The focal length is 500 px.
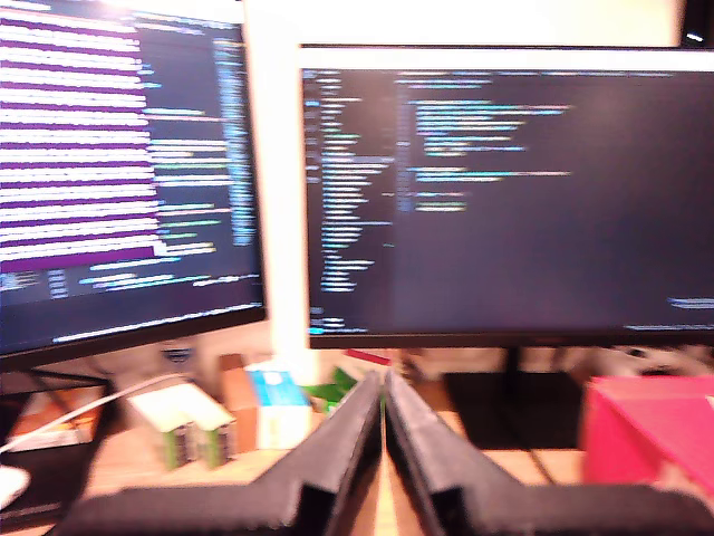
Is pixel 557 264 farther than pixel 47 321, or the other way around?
pixel 557 264

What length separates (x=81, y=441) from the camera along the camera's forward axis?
1.779ft

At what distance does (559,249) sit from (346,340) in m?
0.258

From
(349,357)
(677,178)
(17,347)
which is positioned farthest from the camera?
(349,357)

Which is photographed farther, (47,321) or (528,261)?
(528,261)

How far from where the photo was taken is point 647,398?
1.509 feet

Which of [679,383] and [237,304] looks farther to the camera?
[237,304]

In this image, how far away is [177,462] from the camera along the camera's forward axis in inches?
20.94

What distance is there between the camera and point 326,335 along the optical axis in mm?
568

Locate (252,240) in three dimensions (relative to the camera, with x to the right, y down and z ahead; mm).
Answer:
(-139, -45, 598)

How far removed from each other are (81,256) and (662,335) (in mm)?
625

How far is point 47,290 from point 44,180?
10.3cm

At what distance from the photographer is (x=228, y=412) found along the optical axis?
22.16 inches

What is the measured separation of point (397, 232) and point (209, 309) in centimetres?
23.3

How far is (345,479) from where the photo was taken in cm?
8.1

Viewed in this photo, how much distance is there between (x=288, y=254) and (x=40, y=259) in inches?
10.53

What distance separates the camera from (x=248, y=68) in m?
0.573

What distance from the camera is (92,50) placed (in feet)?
1.520

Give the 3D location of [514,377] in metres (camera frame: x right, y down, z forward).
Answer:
(0.197, 0.136, 0.687)

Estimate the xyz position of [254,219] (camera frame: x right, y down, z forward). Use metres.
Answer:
(-0.136, -0.070, 0.596)

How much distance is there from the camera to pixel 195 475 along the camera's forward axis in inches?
20.64

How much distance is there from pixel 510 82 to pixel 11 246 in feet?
1.656

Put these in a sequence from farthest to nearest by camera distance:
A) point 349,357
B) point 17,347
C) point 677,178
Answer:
point 349,357, point 677,178, point 17,347
